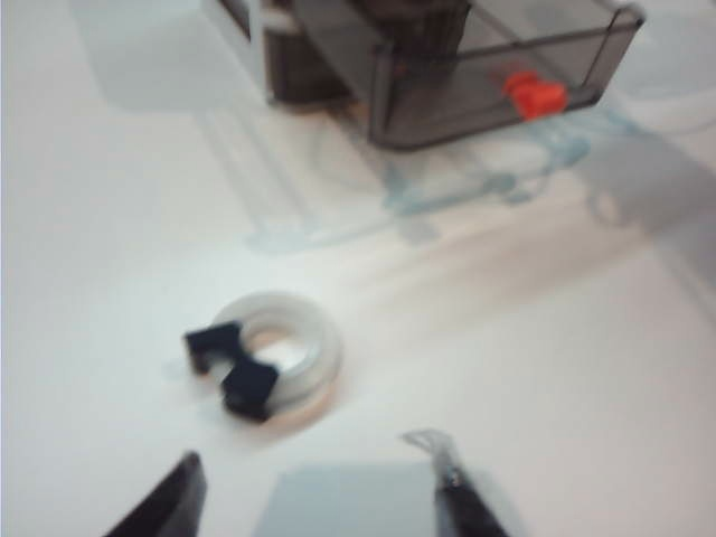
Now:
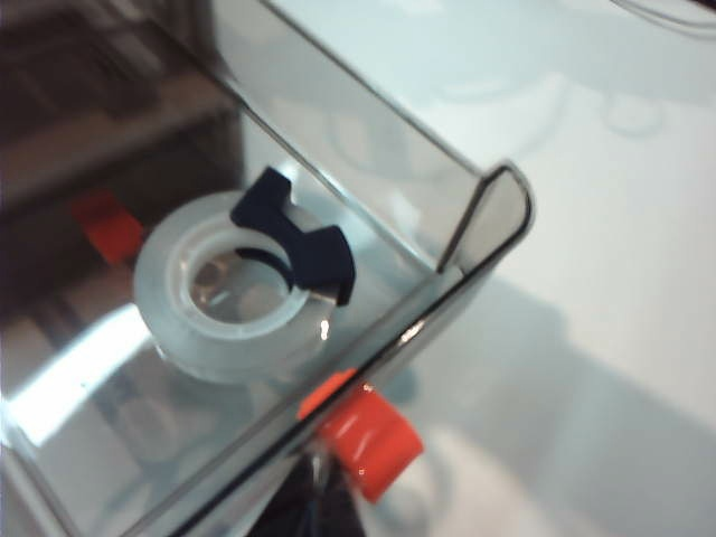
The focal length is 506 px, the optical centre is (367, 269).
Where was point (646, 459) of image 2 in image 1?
[663, 235]
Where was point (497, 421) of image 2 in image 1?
[560, 188]
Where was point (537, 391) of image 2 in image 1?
[596, 185]
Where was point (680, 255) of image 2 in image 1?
out of view
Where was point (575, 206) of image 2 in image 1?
[671, 118]
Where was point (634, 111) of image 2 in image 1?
out of view
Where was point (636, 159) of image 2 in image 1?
out of view
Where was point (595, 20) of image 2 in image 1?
out of view
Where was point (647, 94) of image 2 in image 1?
out of view
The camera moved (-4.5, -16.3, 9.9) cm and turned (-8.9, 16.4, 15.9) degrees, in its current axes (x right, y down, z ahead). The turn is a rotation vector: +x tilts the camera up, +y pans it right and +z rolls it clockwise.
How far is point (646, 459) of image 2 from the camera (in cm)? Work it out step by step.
Match in image 1: (663, 235)
Lens distortion: small
With the camera's turn undone = (663, 235) rotated by (8.9, -16.4, -15.9) degrees = (471, 108)
Shift in y = 108 - 459 = -351 px
Pixels from centre = 108 - 269 = -161 px
Depth = (focal length * move down - pixels from centre * move ahead) / shift = (506 * (-16.3) - (-161) * 9.9) / (-351) = (-8247.8 - (-1593.9)) / (-351) = -6653.9 / (-351) = 19.0 cm
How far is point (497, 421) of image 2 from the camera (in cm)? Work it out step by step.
Match in image 1: (560, 188)
Lens distortion: small
With the camera's turn undone = (560, 188) rotated by (8.9, -16.4, -15.9) degrees = (374, 82)
Shift in y = 82 - 421 = -339 px
Pixels from centre = 82 - 269 = -187 px
Depth = (focal length * move down - pixels from centre * move ahead) / shift = (506 * (-16.3) - (-187) * 9.9) / (-339) = (-8247.8 - (-1851.3)) / (-339) = -6396.5 / (-339) = 18.9 cm
